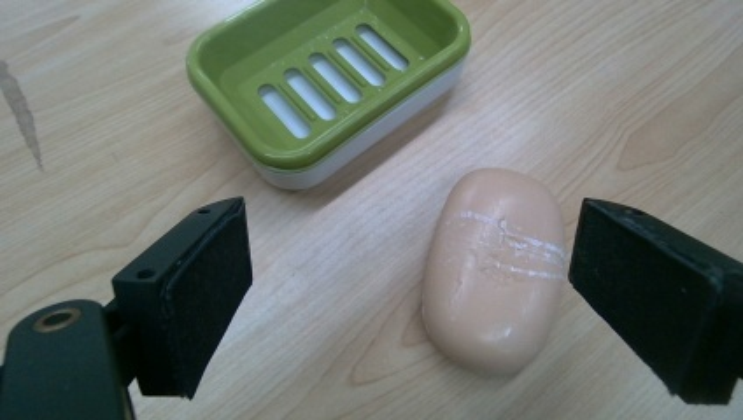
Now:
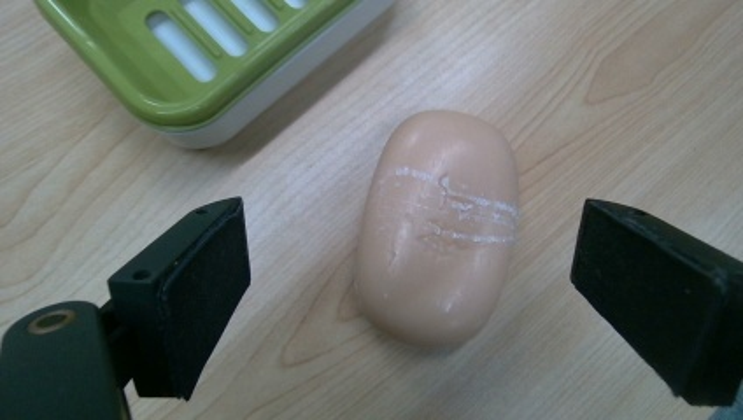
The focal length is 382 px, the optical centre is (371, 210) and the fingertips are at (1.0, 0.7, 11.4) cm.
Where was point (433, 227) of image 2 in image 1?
[493, 261]
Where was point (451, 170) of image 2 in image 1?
[508, 215]
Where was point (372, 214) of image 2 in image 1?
[440, 248]
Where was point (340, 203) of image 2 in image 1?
[407, 243]
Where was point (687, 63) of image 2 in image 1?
[706, 140]
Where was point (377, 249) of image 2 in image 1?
[445, 278]
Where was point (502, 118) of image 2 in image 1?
[546, 177]
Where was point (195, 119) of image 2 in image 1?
[297, 165]
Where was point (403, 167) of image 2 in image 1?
[467, 211]
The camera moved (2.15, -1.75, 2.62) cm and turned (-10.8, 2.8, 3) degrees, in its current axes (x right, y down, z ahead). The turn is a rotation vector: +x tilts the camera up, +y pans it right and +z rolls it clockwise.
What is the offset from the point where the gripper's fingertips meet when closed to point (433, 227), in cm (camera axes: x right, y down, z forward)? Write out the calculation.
Match in image 1: (493, 261)
Lens distortion: small
With the camera's turn undone = (493, 261) rotated by (10.8, -2.8, -3) degrees = (473, 183)
Parallax in y = 183 - 227 = -44 px
Pixels from centre = 183 - 210 = -27 px
Depth = (focal length * move down - pixels from centre * move ahead) / parallax = (382 * (-1.75) - (-27) * 2.62) / (-44) = (-668.5 - (-70.74)) / (-44) = -597.76 / (-44) = 13.6 cm
Right of the camera = (x - centre x) * depth / focal length = (433 - 371) * 13.6 / 382 = 2.2 cm
Down from the camera = (y - centre y) * depth / focal length = (227 - 210) * 13.6 / 382 = 0.6 cm
Offset = (right, down, depth) - fingertips = (2.2, 0.6, 13.6) - (1.0, 0.7, 11.4) = (1.2, -0.1, 2.2) cm
Between the fingers? no
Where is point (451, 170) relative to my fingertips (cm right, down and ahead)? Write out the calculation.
Match in image 1: (508, 215)
Lens distortion: small
With the camera's turn undone = (508, 215) rotated by (10.8, -2.8, -3) degrees = (488, 136)
Parallax in x = 488 - 451 = 37 px
Pixels from centre = 488 - 371 = 117 px
Depth = (focal length * move right - pixels from centre * move ahead) / parallax = (382 * 2.15 - 117 * 2.62) / 37 = (821.3 - 306.54) / 37 = 514.76 / 37 = 13.9 cm
Right of the camera = (x - centre x) * depth / focal length = (451 - 371) * 13.9 / 382 = 2.9 cm
Down from the camera = (y - centre y) * depth / focal length = (170 - 210) * 13.9 / 382 = -1.5 cm
Offset = (right, down, depth) - fingertips = (2.9, -1.5, 13.9) - (1.0, 0.7, 11.4) = (1.9, -2.2, 2.5) cm
Between the fingers? no
